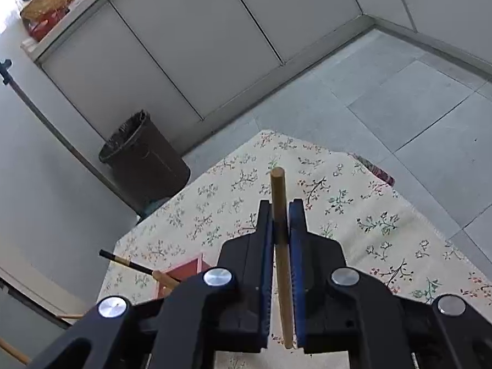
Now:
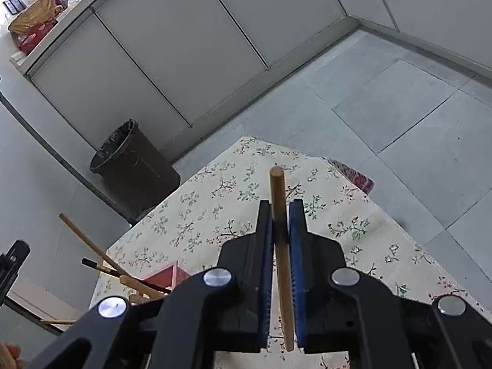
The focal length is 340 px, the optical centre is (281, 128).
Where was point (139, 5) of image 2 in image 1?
out of view
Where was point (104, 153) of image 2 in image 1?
[114, 144]
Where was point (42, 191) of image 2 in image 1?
[50, 180]
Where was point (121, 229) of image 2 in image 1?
[130, 221]
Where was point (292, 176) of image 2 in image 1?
[317, 171]
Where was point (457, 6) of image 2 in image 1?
[479, 9]
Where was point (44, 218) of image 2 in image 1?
[51, 207]
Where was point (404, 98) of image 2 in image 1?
[420, 98]
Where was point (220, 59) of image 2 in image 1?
[235, 53]
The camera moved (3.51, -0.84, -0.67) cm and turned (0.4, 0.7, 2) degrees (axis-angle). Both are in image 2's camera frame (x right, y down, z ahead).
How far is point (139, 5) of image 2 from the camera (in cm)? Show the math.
In image 1: out of view, so can't triangulate
Depth by eye ≈ 113.5 cm
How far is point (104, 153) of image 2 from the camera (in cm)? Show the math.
In image 1: (114, 144)
Lens distortion: too large to triangulate
Depth by eye ≈ 126.2 cm
